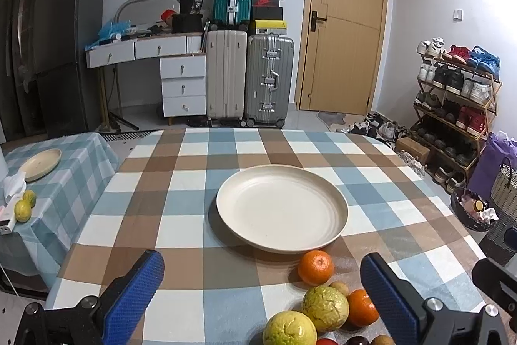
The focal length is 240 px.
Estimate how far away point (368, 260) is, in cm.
10.2
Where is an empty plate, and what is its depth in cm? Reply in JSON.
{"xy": [338, 208], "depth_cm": 35.7}
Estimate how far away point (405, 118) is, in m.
1.966
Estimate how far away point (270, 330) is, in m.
0.172
